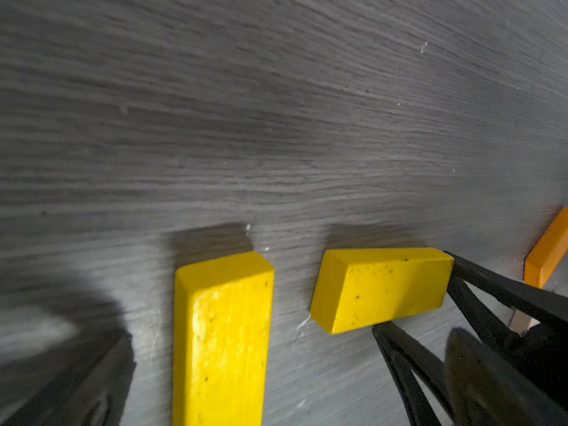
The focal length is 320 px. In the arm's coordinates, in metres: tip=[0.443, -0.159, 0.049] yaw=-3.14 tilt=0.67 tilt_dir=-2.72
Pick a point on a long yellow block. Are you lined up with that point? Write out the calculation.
Long yellow block: pixel (218, 354)
Spot straight below the gripper: (254, 322)
Error right in the image ≈ -0.013 m
Error up in the image ≈ -0.004 m
Image right, in the arm's axes = (cos(yaw), sin(yaw)) = (cos(-3.14), sin(-3.14)) = (-1.000, -0.002)
Image up, in the arm's axes = (-sin(yaw), cos(yaw)) = (0.002, -1.000)
Move = error right × image right + error up × image up = -0.013 × (-1.000, -0.002) + (-0.004) × (0.002, -1.000) = (0.013, 0.004) m
New position = tip + move = (0.443, -0.159) + (0.013, 0.004) = (0.456, -0.155) m
Distance to move = √(0.013² + 0.004²) = 0.014 m
Lined up (within 0.02 m)? 0.014 < 0.02, so yes
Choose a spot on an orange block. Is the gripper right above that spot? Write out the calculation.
Orange block: pixel (550, 247)
Spot straight below the gripper: (254, 322)
Error right in the image ≈ 0.326 m
Error up in the image ≈ -0.065 m, after correcting for the viewing angle (in raw pixels, the point is above the landing spot)
Image right, in the arm's axes = (cos(yaw), sin(yaw)) = (cos(-3.14), sin(-3.14)) = (-1.000, -0.002)
Image up, in the arm's axes = (-sin(yaw), cos(yaw)) = (0.002, -1.000)
Move = error right × image right + error up × image up = 0.326 × (-1.000, -0.002) + (-0.065) × (0.002, -1.000) = (-0.326, 0.064) m
New position = tip + move = (0.443, -0.159) + (-0.326, 0.064) = (0.117, -0.095) m
Distance to move = √((-0.326)² + 0.064²) = 0.332 m
Lined up (within 0.02 m)? 0.332 ≥ 0.02, so no
